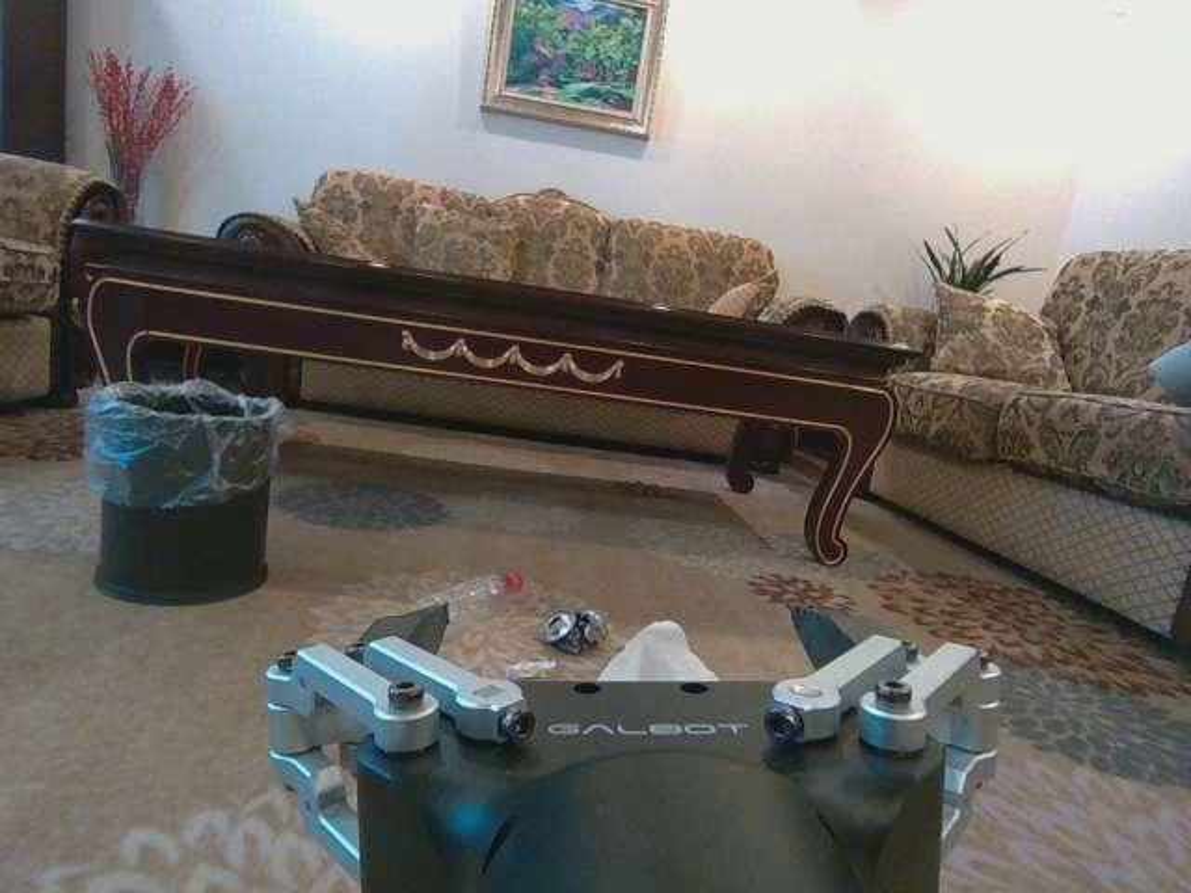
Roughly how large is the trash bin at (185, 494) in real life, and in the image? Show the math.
Physical size ≈ 32.6 cm
Edge pixels: (185, 382), (185, 601)
Size in pixels = 601 - 382 = 219 px
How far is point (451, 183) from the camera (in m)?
3.388
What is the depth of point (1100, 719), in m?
1.046
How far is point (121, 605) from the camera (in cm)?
95.8
